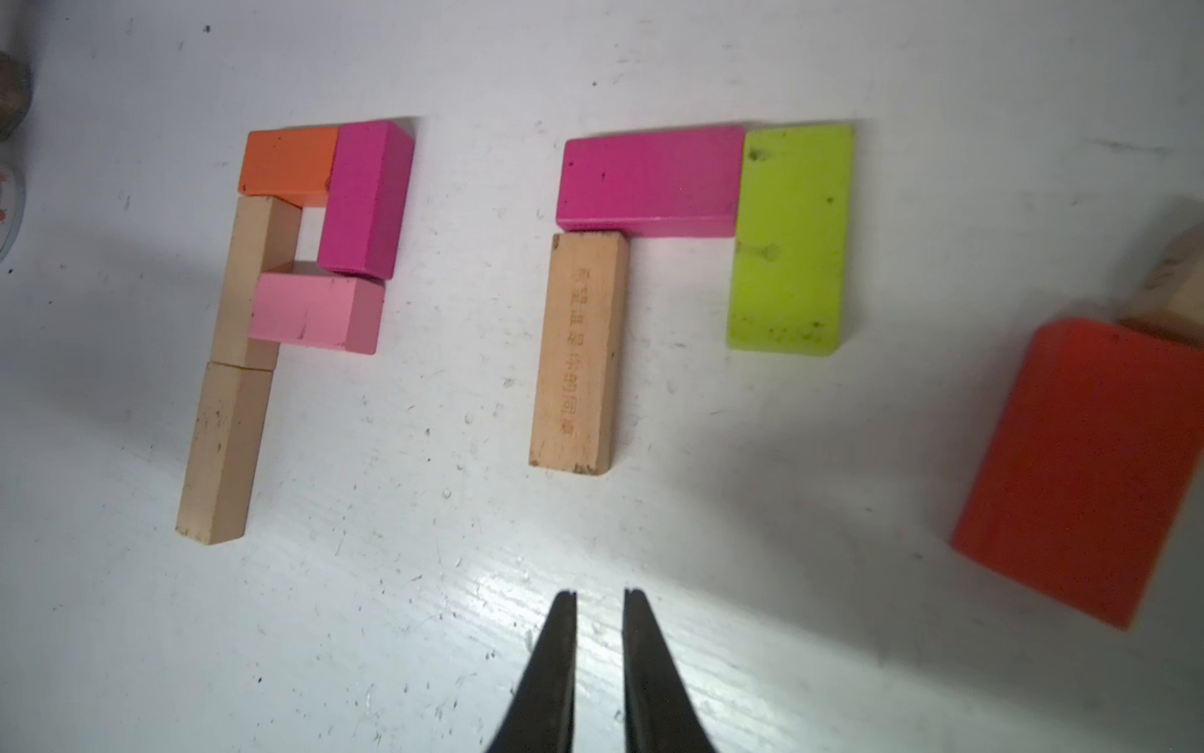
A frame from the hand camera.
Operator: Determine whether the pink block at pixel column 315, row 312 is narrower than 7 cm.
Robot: yes
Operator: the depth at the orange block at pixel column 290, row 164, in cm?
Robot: 19.2 cm
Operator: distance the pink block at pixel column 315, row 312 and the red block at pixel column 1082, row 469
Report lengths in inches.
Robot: 9.8 in
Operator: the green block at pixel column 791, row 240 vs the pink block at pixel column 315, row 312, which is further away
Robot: the pink block
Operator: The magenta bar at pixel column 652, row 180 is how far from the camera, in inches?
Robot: 5.4 in
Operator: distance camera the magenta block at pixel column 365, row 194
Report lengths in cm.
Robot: 17.5 cm
